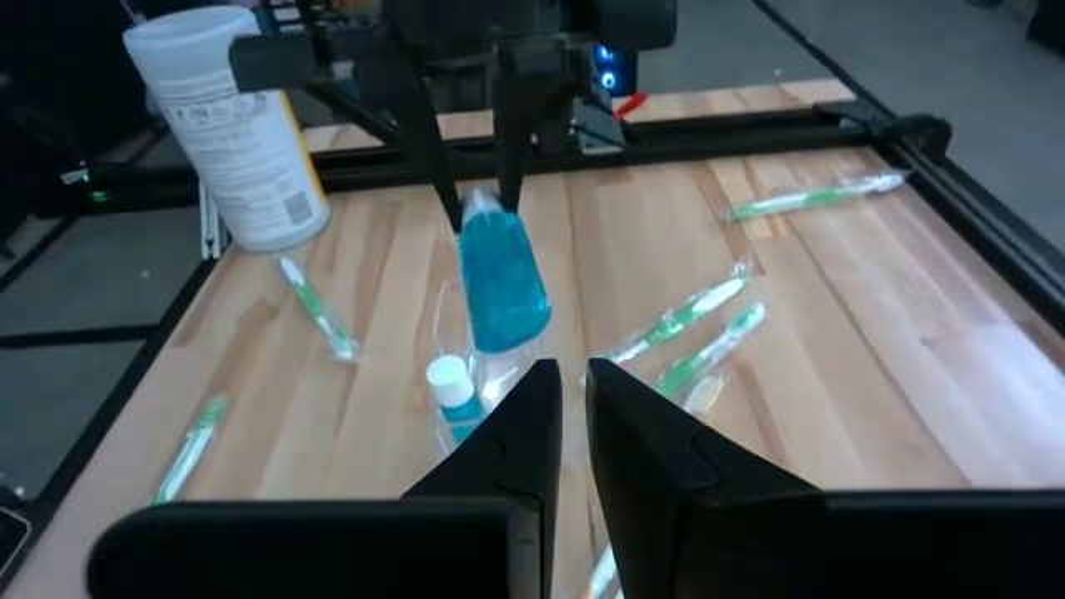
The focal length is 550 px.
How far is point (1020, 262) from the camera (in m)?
0.434
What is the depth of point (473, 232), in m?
0.250
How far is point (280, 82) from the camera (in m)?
0.211
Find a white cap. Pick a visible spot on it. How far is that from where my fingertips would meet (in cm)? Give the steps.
Where the fingertips would meet: pixel (578, 389), depth ≈ 10.9 cm
White cap: pixel (450, 380), depth ≈ 30.0 cm
Forward = object depth - fingertip depth = 30.0 - 10.9 = 19.1 cm
Right of the fingertips ≈ -5.2 cm
Down from the fingertips ≈ 2.8 cm
Straight-line distance = √(forward² + right² + down²) = √(19.1² + (-5.2)² + 2.8²) = 20.0 cm
